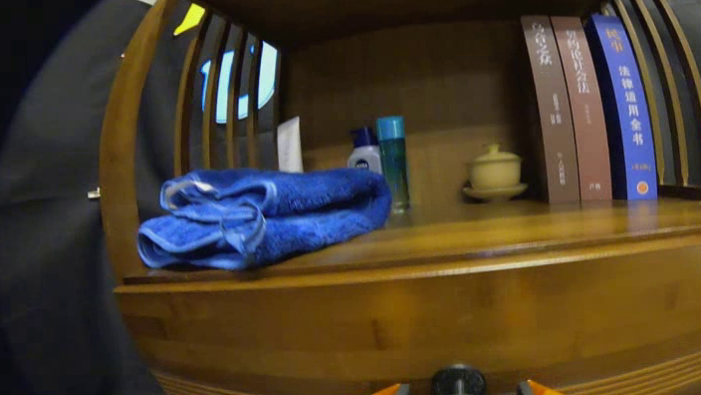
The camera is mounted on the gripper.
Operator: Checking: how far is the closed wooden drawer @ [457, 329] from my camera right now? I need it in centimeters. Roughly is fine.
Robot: It's about 13 cm away.
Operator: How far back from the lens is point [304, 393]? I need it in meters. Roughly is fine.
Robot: It's roughly 0.15 m from the lens.
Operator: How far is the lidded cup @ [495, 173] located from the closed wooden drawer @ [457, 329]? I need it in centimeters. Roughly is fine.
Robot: Approximately 29 cm.
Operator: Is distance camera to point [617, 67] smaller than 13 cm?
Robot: No
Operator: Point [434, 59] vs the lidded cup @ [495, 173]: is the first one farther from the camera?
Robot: Yes
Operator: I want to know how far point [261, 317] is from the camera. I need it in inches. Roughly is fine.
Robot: It's about 6 in away.
